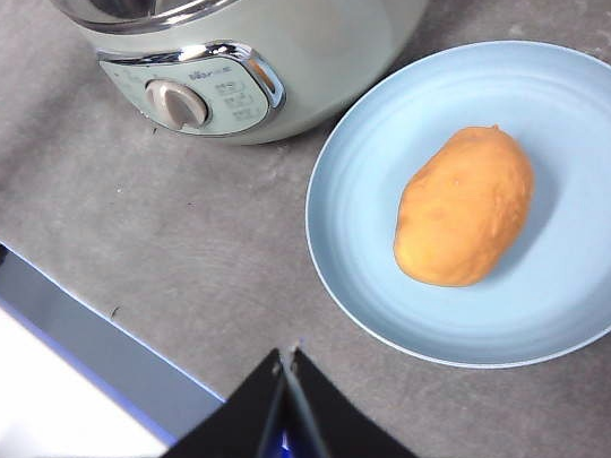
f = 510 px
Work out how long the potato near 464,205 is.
8.7 cm
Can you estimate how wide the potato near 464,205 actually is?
6.0 cm
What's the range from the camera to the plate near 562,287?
27.5 cm
